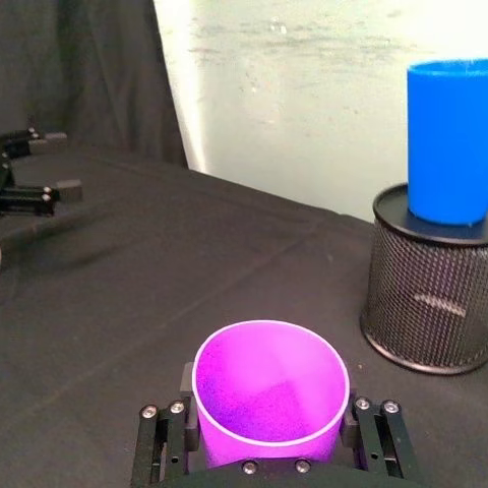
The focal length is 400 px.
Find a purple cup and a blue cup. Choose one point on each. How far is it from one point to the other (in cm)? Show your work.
Purple cup: at (270, 381), depth ≈ 16.5 cm
Blue cup: at (467, 104), depth ≈ 19.0 cm
Difference in the image plane ≈ 15.7 cm
Depth difference = 19.0 − 16.5 = 2.5 cm
Straight-line distance = √(difference in the image plane² + depth difference²) = √(15.7² + 2.5²) = 15.9 cm
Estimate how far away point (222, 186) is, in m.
0.561
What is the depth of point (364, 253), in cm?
38.1
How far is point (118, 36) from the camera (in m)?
0.832
